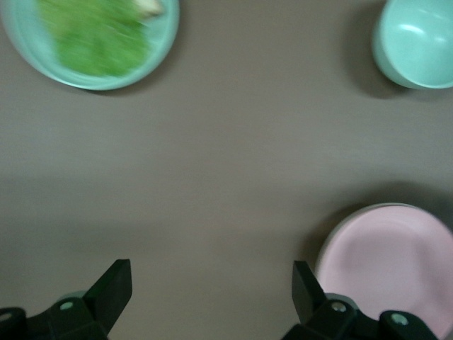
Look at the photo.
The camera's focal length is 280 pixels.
1. What distance along the pointing axis separates the jaws from the blue plate at x=25, y=30?
around 0.185 m
2. Should the gripper go up or down in the onboard camera view so it's aimed squarely at the blue plate at x=25, y=30?
up
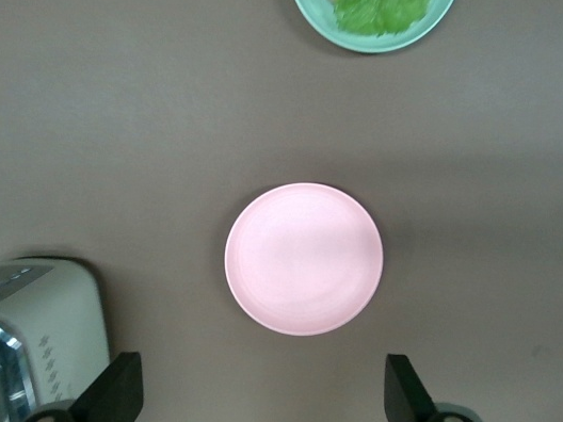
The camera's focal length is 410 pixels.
3. What distance along the pointing axis separates the jaws from the blue plate at x=315, y=5?
around 0.331 m
4. Should the gripper go up or down in the onboard camera view so it's aimed squarely at the blue plate at x=315, y=5?
up
